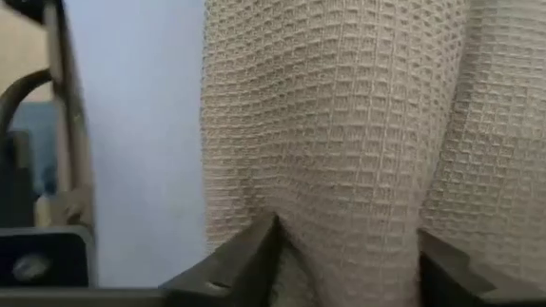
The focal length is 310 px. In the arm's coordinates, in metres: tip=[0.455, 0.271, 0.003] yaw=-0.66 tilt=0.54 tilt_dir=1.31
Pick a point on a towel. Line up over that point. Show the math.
Towel: pixel (344, 276)
Spot straight below the gripper: (331, 225)
Error right in the picture ~ 0.007 m
Error up in the picture ~ -0.012 m
Picture right, in the arm's axes = (cos(yaw), sin(yaw)) = (cos(-0.66), sin(-0.66)) = (0.790, -0.613)
Picture up, in the arm's axes = (-sin(yaw), cos(yaw)) = (0.613, 0.790)
Move = error right * picture right + error up * picture up = 0.007 * (0.790, -0.613) + (-0.012) * (0.613, 0.790) = (-0.002, -0.014) m
Target = tip + move = (0.455, 0.271) + (-0.002, -0.014) = (0.453, 0.257) m
Distance to move = sqrt((-0.002)**2 + (-0.014)**2) = 0.014 m
Lined up before moving (within 0.02 m)? 0.014 < 0.02, so yes
